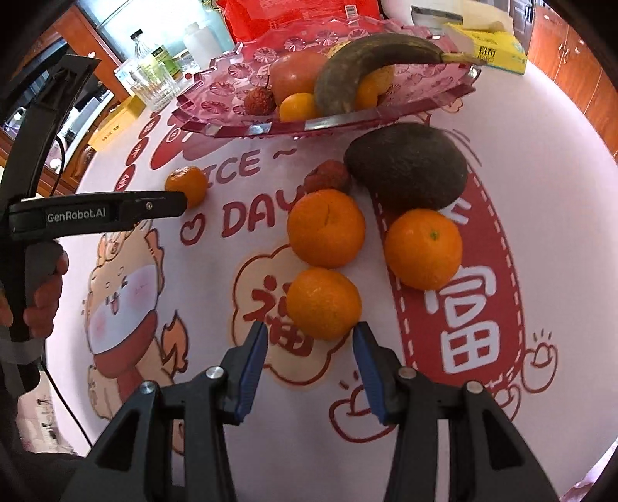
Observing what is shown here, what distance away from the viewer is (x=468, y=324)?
4.68 inches

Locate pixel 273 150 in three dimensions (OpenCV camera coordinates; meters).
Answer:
(-0.033, -0.105, 0.194)

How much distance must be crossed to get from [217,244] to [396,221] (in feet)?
0.433

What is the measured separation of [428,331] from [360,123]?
120 mm

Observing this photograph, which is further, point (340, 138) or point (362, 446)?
point (340, 138)

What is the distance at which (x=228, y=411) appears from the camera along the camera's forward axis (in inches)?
2.48

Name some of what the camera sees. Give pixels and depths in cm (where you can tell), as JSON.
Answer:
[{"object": "lychee", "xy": [330, 176], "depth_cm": 13.9}, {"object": "dark avocado", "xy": [406, 165], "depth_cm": 11.1}, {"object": "tissue box", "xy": [486, 48]}]

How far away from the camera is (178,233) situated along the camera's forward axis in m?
0.190

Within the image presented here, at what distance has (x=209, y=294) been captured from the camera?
6.45 inches

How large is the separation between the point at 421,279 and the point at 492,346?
0.241ft

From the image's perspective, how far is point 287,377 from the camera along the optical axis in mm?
134

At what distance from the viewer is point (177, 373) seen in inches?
5.91

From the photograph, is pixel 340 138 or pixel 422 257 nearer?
pixel 422 257

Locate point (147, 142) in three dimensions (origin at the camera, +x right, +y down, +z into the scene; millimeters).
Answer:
(-265, -202, 279)

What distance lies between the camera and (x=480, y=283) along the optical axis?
0.406 ft

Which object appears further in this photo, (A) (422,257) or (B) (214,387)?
(A) (422,257)

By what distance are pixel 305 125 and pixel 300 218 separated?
50 mm

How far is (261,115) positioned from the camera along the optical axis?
0.608 feet
